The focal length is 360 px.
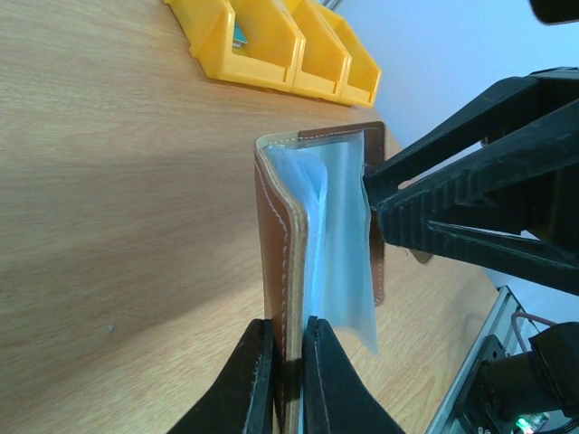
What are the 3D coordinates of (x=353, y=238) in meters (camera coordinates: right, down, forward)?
(0.028, 0.010, 0.146)

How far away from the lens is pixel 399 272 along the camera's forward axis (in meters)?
0.458

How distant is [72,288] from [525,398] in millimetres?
460

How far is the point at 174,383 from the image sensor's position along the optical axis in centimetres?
21.5

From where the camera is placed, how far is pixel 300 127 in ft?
1.623

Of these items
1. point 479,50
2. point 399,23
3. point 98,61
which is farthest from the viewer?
point 399,23

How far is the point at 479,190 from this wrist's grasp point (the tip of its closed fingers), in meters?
0.074

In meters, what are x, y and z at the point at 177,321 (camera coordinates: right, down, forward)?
(-0.073, 0.072, 0.238)

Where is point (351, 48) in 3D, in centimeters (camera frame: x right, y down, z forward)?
(12.0, -30.8, 65.2)

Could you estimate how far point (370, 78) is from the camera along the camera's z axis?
63.7 cm

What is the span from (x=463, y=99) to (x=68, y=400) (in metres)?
0.743

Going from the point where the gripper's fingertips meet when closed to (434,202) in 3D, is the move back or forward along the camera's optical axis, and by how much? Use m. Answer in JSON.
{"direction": "forward", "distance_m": 0.019}

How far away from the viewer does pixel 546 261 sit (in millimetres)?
114

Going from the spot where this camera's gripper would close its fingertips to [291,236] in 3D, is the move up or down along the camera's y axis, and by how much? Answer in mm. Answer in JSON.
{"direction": "up", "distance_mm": 29}

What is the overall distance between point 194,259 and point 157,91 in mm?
180

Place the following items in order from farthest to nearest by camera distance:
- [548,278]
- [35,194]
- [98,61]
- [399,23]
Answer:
[399,23]
[98,61]
[35,194]
[548,278]

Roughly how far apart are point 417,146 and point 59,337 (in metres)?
0.206

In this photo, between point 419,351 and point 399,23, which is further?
point 399,23

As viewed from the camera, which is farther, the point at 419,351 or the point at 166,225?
the point at 419,351

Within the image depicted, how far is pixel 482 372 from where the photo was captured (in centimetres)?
42.8

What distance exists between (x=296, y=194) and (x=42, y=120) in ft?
0.823

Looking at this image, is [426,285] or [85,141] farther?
[426,285]

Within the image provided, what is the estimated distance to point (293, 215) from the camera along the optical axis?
3.04 inches

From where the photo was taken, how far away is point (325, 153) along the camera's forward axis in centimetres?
14.4

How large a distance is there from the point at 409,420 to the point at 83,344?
0.290m

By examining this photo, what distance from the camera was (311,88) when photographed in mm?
504

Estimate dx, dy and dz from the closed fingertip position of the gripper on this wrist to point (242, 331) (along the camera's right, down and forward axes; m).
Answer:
(-0.034, 0.054, 0.170)
